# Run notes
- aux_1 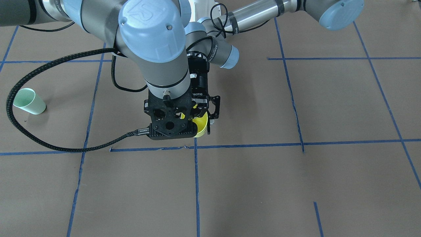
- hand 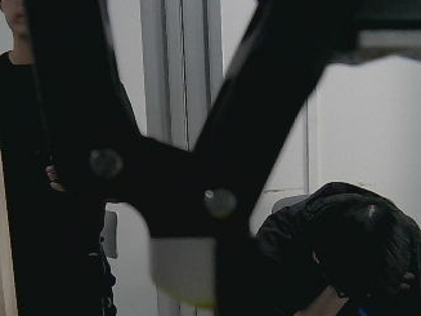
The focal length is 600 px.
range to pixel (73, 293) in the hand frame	57.5 inches.
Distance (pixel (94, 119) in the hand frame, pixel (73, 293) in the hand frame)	56.2 inches.
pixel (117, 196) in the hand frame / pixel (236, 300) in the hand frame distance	1.3 inches.
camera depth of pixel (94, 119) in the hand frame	4.5 inches.
